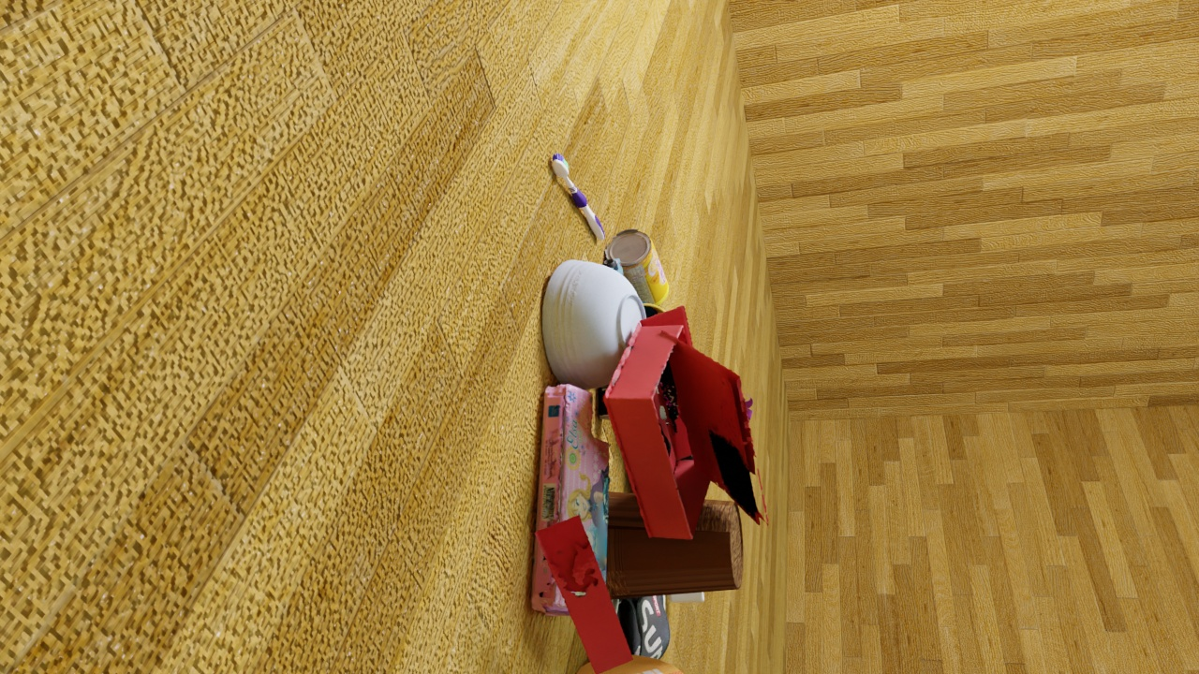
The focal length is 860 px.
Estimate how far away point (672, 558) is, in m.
0.959
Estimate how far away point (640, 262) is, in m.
1.156
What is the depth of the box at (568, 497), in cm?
88.2
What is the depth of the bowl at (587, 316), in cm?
95.9
